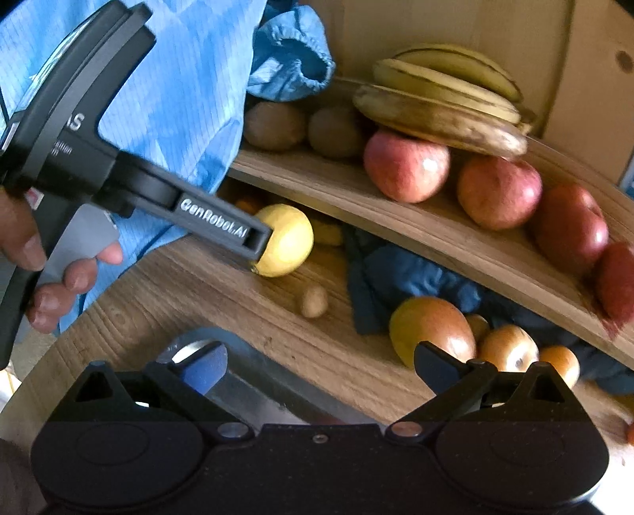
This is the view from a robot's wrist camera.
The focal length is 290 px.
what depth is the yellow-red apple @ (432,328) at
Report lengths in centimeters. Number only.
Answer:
17.0
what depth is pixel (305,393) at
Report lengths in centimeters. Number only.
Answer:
16.6
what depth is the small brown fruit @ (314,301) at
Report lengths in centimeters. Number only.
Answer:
20.7
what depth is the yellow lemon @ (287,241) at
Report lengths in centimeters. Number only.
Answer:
21.9
